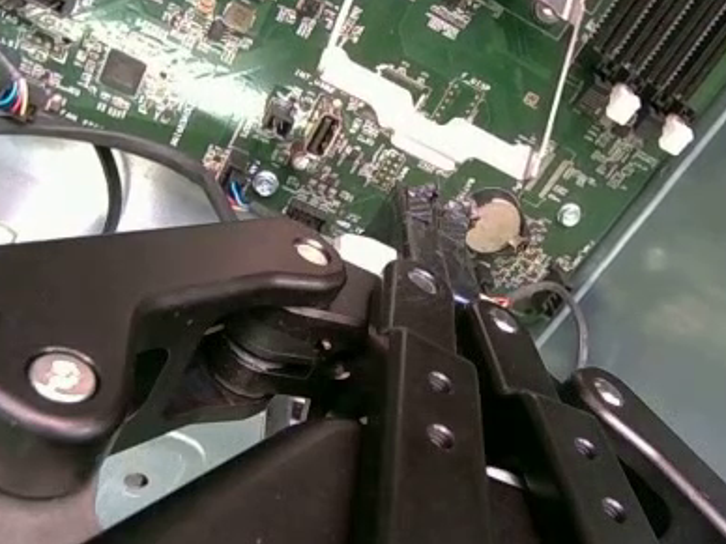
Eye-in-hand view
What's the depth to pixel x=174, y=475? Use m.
0.188 meters
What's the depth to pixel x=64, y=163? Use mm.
241 millimeters
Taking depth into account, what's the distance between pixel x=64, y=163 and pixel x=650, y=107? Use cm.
18.3 centimeters
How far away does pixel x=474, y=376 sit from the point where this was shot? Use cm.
10.3 centimeters
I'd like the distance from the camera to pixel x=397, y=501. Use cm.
7.3 centimeters
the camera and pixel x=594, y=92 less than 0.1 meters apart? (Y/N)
N
